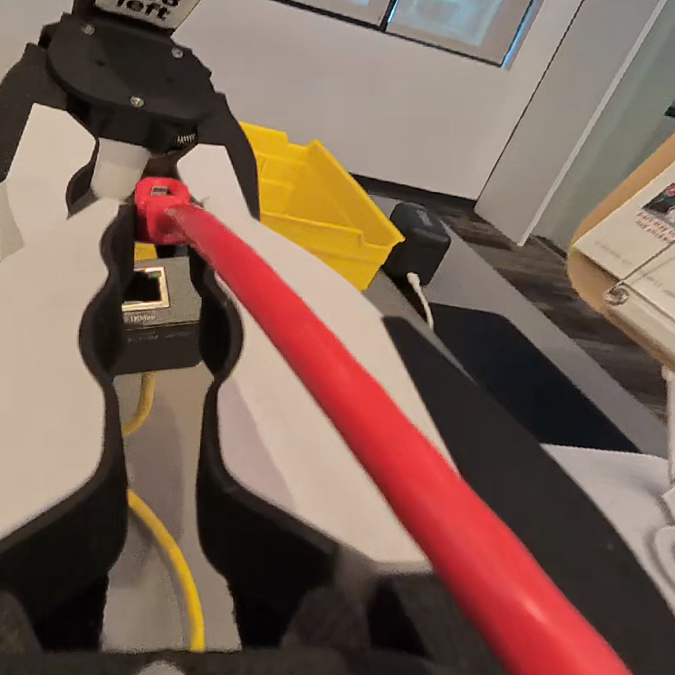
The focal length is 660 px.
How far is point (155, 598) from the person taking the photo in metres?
0.308

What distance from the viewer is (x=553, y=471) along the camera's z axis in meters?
0.084

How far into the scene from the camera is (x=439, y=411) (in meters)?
0.088

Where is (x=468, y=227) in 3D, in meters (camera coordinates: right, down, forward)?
(0.612, -0.583, 3.600)

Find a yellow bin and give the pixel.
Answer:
(321, 216)

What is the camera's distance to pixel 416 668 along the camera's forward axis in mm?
60

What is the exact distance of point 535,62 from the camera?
3.524 meters

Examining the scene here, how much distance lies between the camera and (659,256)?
45.6 centimetres

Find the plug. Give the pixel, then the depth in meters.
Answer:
(154, 211), 0.120 meters

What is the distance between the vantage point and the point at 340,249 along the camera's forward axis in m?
0.503

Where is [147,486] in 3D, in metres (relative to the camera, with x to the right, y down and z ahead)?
(-0.104, 0.079, 0.355)

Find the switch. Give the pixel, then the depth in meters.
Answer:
[150,318], 0.187 meters

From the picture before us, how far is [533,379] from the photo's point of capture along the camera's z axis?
650 millimetres
